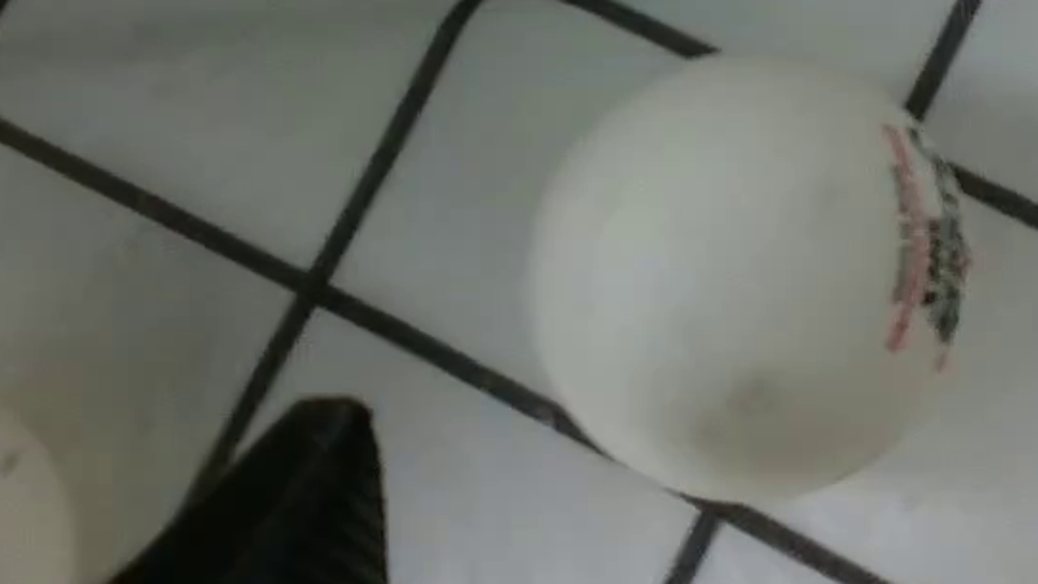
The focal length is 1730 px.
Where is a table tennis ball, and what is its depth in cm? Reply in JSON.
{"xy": [749, 244], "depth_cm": 14.0}
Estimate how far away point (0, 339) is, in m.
0.182
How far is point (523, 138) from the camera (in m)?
0.180
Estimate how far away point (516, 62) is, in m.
0.182
